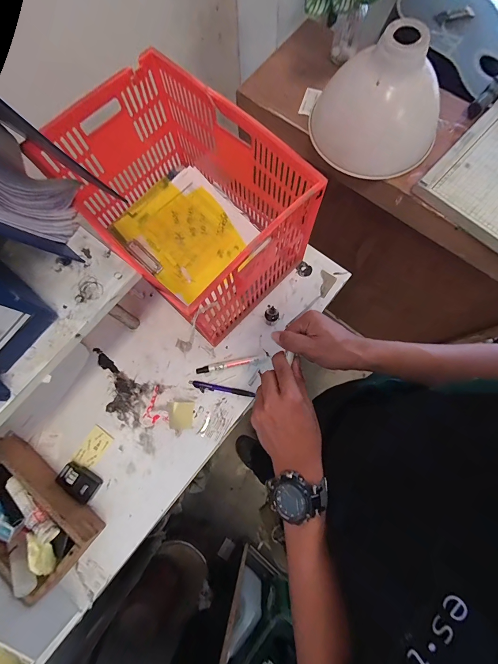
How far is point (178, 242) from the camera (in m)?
0.649
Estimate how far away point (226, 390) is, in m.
0.589
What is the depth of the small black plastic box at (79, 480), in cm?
55.8
